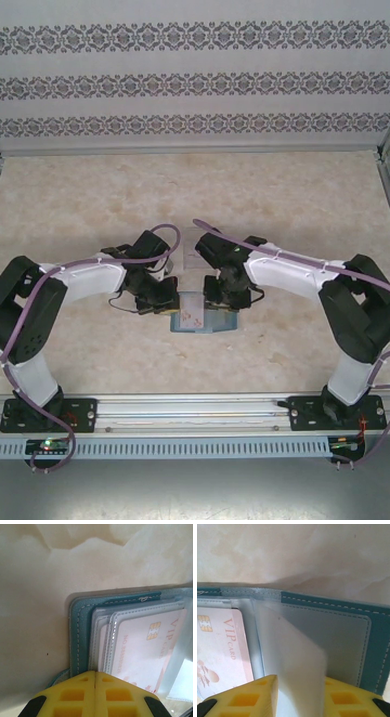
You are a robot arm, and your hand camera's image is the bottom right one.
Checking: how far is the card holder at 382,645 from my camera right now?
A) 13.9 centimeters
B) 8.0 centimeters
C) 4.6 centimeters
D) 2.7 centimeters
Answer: B)
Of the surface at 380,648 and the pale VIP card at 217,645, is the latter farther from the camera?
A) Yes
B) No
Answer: A)
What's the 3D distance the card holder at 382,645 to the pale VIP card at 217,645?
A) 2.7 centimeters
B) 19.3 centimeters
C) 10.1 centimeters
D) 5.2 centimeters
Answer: C)
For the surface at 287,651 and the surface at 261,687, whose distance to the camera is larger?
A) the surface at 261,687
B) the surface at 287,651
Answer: B)
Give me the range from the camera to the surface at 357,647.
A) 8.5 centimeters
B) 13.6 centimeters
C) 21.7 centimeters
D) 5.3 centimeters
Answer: A)
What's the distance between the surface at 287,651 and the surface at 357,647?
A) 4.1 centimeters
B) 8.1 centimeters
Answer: A)
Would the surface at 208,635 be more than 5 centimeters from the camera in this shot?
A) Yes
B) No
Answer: A)
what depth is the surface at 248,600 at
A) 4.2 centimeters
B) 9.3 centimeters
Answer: B)
